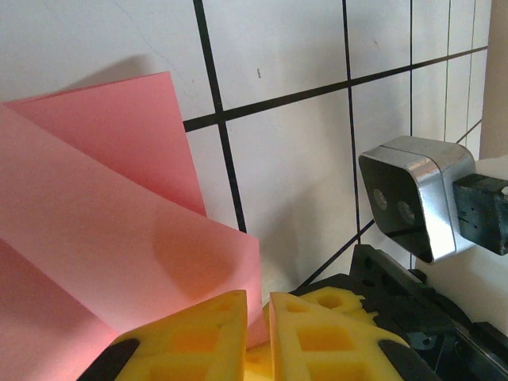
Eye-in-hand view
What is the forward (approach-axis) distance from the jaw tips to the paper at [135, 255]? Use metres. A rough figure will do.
0.01m.
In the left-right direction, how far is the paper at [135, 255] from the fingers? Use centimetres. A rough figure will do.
Left: 4cm.
